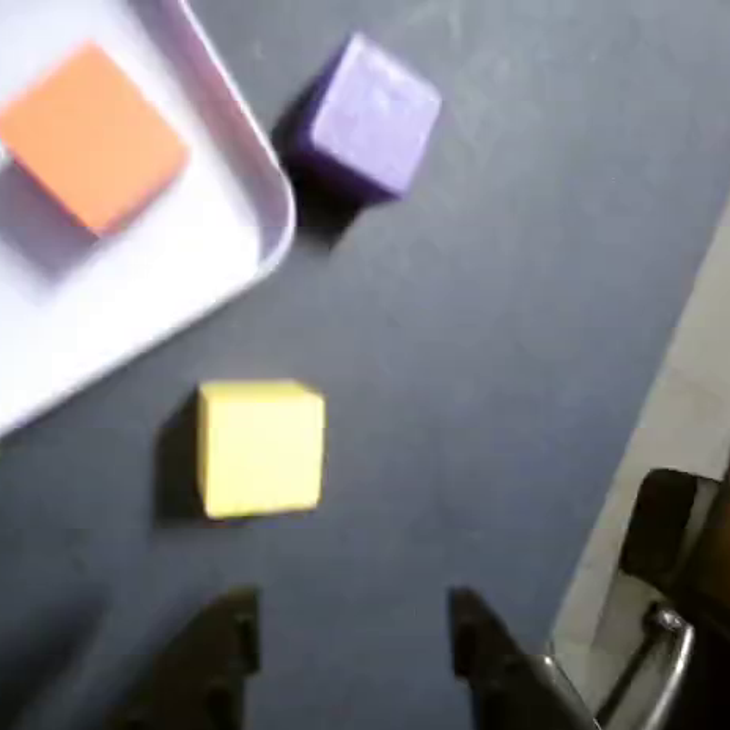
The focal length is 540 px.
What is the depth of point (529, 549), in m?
0.176
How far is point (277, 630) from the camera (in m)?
0.148
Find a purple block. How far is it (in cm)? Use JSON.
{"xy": [372, 115], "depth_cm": 10.9}
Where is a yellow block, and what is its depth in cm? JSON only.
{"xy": [260, 447], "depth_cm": 11.2}
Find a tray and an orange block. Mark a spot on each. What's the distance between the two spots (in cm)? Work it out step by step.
Tray: at (65, 315), depth ≈ 11.3 cm
Orange block: at (90, 136), depth ≈ 8.8 cm
Offset across the image ≈ 3.1 cm
Depth offset = 11.3 - 8.8 = 2.5 cm
Straight-line distance = √(offset across the image² + depth offset²) = √(3.1² + 2.5²) = 4.0 cm
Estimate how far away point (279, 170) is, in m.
0.110
